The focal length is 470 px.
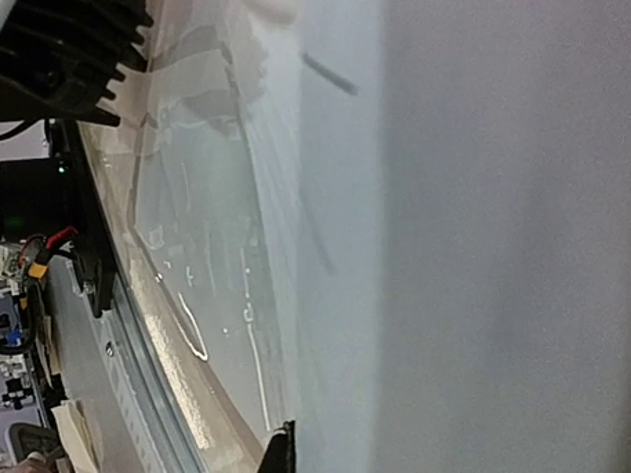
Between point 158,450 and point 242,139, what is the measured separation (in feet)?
0.718

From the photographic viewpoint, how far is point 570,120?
65 mm

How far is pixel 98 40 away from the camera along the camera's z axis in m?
0.089

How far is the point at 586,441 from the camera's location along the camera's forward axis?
6.7 centimetres

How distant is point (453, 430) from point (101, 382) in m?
0.370

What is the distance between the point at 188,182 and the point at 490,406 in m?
0.136

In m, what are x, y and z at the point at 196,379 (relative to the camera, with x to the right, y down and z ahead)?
(-0.051, 0.063, 0.196)

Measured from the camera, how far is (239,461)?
6.83 inches

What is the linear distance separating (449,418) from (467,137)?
0.185ft

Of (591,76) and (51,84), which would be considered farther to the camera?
(51,84)

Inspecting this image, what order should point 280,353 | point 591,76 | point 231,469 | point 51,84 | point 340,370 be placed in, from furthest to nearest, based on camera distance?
point 231,469 > point 280,353 > point 340,370 > point 51,84 > point 591,76

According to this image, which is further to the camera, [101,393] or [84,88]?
[101,393]

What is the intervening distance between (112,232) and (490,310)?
0.253 metres

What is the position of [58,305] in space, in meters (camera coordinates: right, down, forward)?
(-0.336, 0.095, 0.554)

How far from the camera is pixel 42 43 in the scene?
8.3 centimetres

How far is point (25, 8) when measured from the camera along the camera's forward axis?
0.263 ft

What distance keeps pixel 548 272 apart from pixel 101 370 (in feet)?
1.273

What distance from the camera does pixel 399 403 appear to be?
0.332 ft

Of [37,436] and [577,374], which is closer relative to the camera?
[577,374]

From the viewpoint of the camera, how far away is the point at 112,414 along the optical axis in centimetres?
36.5

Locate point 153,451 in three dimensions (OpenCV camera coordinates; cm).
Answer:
(-10.1, 13.9, 26.8)

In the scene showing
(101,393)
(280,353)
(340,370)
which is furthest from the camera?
(101,393)

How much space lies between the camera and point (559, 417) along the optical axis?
7.1 centimetres
